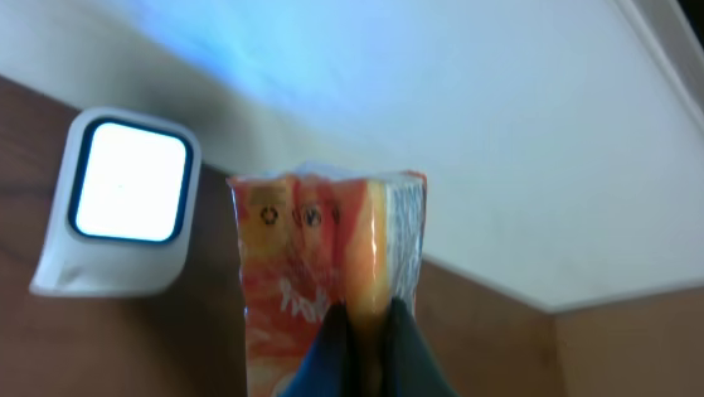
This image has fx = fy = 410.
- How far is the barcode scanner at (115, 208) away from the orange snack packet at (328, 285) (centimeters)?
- 24.4 cm
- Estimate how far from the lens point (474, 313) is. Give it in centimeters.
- 63.7 cm
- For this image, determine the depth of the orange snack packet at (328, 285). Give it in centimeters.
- 9.8 cm
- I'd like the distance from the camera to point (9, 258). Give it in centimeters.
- 29.3 cm
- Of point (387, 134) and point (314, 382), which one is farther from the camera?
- point (387, 134)
